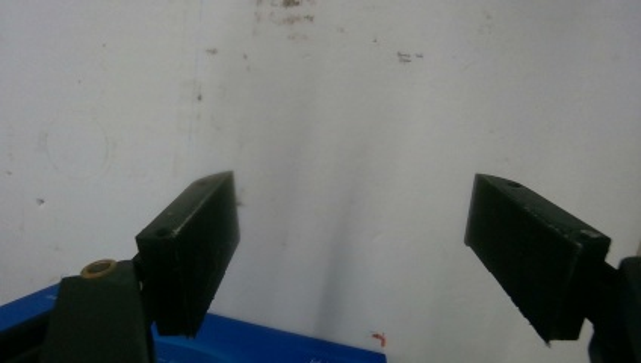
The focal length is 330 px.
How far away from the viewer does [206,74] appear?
0.720 feet

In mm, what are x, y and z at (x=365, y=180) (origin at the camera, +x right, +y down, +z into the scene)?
(29, -1, 215)

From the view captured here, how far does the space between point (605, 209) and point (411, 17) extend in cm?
16.9

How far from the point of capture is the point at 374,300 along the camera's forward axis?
0.222 m

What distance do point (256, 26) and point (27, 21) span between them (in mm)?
166

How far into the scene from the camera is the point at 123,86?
22.7 cm

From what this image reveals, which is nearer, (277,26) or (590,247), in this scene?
(590,247)

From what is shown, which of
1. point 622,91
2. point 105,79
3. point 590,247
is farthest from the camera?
point 105,79

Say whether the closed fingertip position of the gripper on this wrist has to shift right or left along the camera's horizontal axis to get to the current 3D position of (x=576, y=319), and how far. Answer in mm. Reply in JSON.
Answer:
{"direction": "right", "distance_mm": 44}

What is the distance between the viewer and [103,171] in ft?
0.773

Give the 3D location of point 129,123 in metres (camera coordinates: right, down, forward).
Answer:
(-0.135, -0.041, 0.229)

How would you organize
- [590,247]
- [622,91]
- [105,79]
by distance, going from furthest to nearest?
1. [105,79]
2. [622,91]
3. [590,247]

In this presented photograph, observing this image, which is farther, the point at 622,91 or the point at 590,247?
the point at 622,91

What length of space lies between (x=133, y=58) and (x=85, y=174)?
9.2 centimetres

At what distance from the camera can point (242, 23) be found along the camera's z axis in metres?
0.214

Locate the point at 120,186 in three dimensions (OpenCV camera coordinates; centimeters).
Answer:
(-14.5, 0.4, 23.5)

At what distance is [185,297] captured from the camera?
2.73 inches

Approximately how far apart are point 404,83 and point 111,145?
0.207 m

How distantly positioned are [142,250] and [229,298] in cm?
18.4

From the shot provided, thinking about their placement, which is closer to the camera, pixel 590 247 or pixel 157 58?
pixel 590 247

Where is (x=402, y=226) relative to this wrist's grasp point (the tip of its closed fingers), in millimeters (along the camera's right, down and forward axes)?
(44, 21, 101)

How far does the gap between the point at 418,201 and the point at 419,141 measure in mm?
39

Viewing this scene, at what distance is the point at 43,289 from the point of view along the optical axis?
9.30 inches

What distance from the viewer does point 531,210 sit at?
0.076 m

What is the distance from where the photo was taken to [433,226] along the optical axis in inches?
8.38

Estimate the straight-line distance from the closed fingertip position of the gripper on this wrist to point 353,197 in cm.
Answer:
10.4

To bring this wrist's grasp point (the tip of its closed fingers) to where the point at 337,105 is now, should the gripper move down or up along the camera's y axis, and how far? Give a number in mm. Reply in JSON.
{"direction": "up", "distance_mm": 57}
